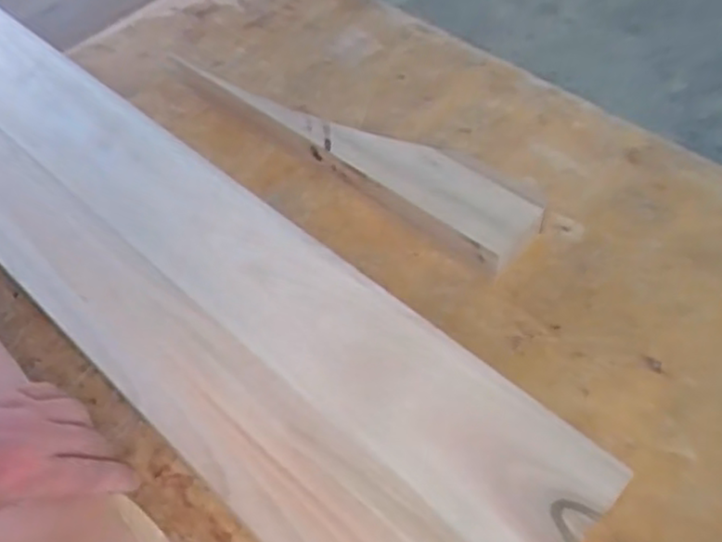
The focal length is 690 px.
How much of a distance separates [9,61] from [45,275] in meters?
0.27

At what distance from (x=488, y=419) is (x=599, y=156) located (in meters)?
0.34

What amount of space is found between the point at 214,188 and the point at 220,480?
0.23 metres

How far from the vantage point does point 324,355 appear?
49.9 centimetres

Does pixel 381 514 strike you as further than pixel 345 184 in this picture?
No

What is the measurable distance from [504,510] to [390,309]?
0.15m

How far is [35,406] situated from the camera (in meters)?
0.43

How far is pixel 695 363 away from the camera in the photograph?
1.751 ft

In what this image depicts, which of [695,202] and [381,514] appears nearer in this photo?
[381,514]

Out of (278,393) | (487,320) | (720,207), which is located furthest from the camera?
(720,207)

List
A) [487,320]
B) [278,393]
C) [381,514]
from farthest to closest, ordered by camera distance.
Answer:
1. [487,320]
2. [278,393]
3. [381,514]

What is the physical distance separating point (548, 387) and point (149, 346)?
0.989 ft

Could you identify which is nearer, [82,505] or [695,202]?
[82,505]

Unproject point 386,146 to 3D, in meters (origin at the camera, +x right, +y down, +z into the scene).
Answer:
(0.023, -0.113, 0.621)

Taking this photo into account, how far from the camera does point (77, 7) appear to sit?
3.057 feet

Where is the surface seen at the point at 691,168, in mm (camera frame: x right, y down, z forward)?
(316, -98, 659)

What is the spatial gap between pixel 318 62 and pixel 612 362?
434 millimetres

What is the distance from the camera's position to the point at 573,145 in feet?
2.20

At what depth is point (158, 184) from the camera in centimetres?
57.4

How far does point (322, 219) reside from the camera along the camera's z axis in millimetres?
637

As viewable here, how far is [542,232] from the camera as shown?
0.61 meters

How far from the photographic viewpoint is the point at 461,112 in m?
0.70

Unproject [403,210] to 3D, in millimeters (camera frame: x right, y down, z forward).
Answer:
(37, -53, 604)
